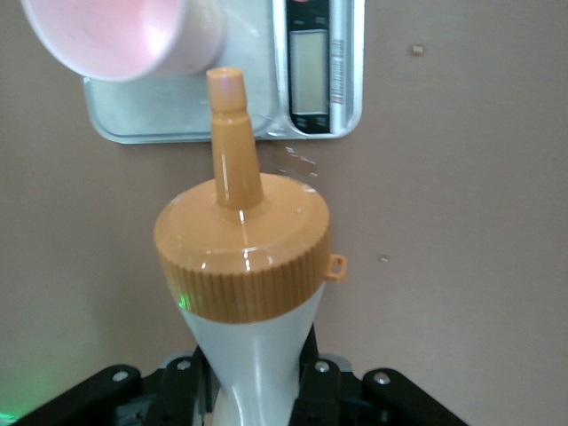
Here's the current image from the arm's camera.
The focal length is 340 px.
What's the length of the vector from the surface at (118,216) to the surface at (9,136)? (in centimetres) About 12.5 centimetres, straight-line.
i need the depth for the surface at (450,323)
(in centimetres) Maybe 30.2 centimetres.
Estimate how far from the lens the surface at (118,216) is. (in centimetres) The camera is 32.5 centimetres from the surface at (118,216).
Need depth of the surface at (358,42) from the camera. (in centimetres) Looks like 23.2 centimetres.
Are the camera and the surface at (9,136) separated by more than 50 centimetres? no
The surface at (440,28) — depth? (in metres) Maybe 0.235 metres.
